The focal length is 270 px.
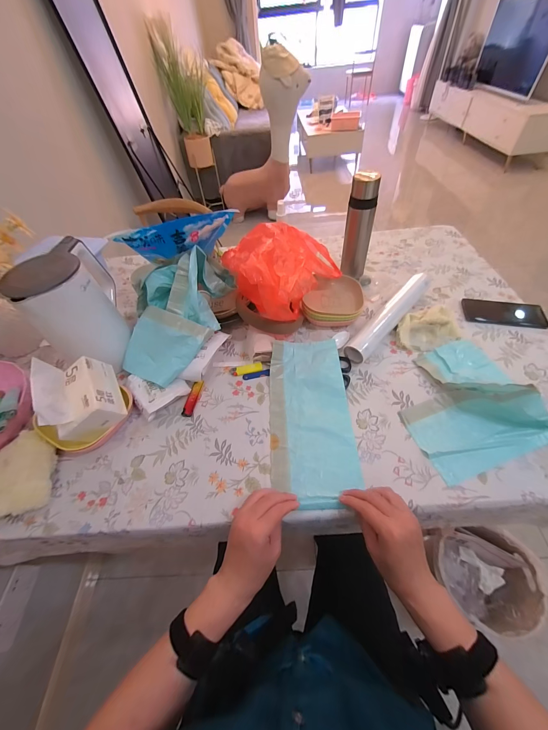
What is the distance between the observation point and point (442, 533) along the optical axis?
752 mm

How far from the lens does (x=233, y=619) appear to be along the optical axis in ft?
1.091

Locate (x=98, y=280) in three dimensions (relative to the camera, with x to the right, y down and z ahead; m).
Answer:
(-0.382, -0.185, 0.599)

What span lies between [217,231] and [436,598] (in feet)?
2.455

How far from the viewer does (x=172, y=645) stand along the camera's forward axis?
31.8 centimetres

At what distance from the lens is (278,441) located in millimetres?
485

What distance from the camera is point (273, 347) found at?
1.890ft

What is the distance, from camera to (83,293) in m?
0.496

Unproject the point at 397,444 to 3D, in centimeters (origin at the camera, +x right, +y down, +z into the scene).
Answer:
(21.2, 13.5, 47.0)

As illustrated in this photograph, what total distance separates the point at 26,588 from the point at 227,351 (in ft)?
2.729

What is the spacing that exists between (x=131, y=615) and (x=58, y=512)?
813mm

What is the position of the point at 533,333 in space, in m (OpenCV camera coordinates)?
(0.561, -0.068, 0.594)

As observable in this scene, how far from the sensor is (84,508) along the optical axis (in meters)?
0.445

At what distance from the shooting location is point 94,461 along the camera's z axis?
49.3 centimetres

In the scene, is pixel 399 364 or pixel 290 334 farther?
pixel 290 334

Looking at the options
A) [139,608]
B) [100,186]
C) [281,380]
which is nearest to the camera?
[281,380]

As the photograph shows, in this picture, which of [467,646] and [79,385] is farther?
[79,385]

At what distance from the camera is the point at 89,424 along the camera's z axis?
1.517 ft

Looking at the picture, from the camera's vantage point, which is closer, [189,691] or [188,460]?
[189,691]

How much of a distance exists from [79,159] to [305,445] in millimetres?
1387

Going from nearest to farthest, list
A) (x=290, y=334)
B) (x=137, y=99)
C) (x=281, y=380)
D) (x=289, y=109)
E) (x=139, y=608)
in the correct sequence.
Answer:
(x=281, y=380) < (x=290, y=334) < (x=139, y=608) < (x=137, y=99) < (x=289, y=109)

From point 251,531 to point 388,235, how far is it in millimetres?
923

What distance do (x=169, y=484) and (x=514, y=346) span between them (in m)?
0.731
